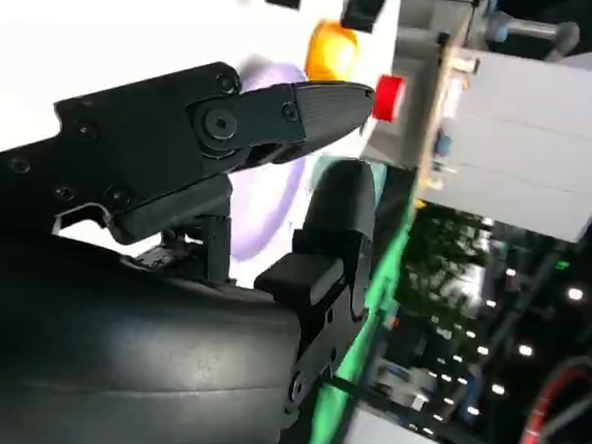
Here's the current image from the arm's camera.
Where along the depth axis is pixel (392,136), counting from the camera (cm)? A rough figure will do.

232 centimeters.

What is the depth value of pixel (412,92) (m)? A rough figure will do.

2.15 meters.

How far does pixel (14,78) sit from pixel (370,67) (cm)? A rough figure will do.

67 centimeters.

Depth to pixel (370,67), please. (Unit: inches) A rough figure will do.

30 inches.

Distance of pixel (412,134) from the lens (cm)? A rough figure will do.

227 centimeters.

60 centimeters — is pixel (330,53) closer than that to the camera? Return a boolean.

True

